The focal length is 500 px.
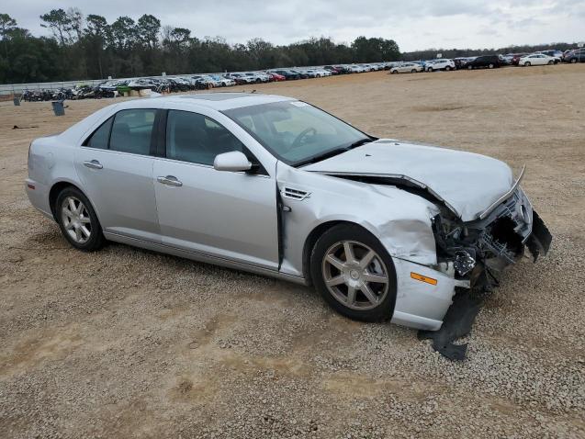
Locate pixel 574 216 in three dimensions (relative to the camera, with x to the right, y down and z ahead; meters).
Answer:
(3.11, -0.04, 5.56)

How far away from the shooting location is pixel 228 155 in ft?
12.4

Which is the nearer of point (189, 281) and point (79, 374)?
point (79, 374)

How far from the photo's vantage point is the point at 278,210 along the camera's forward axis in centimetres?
373

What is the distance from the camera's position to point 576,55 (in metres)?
51.9

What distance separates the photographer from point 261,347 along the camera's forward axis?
3.41 meters

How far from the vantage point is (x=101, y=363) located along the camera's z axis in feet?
11.0

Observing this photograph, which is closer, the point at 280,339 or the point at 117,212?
the point at 280,339

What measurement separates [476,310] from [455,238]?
1.84 ft

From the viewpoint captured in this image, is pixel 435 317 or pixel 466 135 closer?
pixel 435 317

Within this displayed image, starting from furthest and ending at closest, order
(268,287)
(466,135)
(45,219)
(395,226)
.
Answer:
1. (466,135)
2. (45,219)
3. (268,287)
4. (395,226)

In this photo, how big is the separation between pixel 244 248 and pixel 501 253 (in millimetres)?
1901

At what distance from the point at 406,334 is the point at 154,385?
5.46ft

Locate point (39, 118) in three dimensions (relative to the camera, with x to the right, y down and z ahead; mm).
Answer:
(-13863, -5550, 27559)

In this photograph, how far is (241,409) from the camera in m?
2.82

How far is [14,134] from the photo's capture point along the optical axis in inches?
739

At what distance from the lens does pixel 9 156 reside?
12.7m

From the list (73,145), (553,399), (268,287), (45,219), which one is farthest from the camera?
(45,219)

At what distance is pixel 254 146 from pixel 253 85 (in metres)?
59.0

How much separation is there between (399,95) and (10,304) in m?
24.3

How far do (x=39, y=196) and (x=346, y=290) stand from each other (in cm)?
368

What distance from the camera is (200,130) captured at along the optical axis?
14.0ft

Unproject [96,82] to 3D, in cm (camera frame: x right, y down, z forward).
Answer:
(-2940, -2063, 7571)
